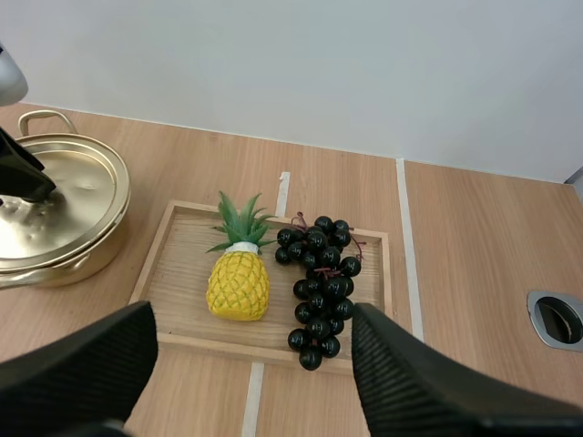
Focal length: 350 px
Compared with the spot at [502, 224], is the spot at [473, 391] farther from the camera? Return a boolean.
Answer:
false
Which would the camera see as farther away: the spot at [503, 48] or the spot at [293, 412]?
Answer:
the spot at [503, 48]
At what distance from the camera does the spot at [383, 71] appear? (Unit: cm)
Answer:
41 cm
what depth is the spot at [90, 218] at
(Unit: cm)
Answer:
33 cm
